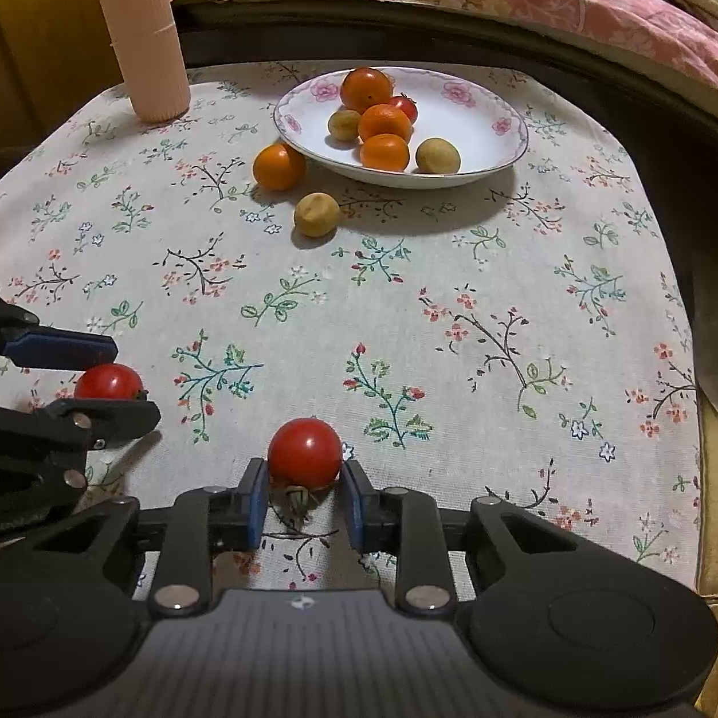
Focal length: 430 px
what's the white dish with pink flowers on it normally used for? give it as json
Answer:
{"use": "serving or holding food"}
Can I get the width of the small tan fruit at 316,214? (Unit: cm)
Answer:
2.8 cm
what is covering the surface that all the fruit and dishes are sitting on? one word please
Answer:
tablecloth
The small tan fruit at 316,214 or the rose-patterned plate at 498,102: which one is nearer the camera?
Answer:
the small tan fruit
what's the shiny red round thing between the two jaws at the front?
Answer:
it's a small red tomato.
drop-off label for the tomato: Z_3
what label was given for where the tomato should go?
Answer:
it's Z_3
